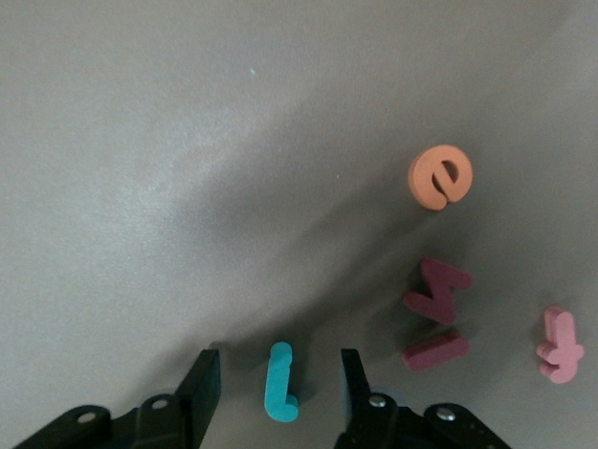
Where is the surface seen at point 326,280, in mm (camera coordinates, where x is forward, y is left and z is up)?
(163, -12, -24)

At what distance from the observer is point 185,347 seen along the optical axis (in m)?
0.16

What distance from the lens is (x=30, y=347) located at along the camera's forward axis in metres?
0.16

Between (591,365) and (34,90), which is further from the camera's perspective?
(591,365)

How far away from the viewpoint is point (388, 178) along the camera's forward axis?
6.36 inches

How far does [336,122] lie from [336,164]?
1.8 cm

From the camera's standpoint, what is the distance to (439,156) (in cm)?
15.4

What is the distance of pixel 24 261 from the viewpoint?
0.15 m

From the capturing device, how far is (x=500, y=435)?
0.17 meters

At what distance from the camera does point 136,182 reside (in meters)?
0.15

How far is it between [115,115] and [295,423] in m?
0.15

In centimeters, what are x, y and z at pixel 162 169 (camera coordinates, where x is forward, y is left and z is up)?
(15.5, 5.7, 2.3)

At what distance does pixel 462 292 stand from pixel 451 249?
2.1 cm

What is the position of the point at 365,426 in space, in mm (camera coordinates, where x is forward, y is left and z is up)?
(99, -18, -54)

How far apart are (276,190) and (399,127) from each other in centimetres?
6.0

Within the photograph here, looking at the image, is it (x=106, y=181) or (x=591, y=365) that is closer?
(x=106, y=181)

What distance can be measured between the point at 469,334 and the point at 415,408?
0.04m

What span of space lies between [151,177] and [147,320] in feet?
0.20

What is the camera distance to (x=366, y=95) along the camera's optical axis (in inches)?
6.22

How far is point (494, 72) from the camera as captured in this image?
16.1 cm
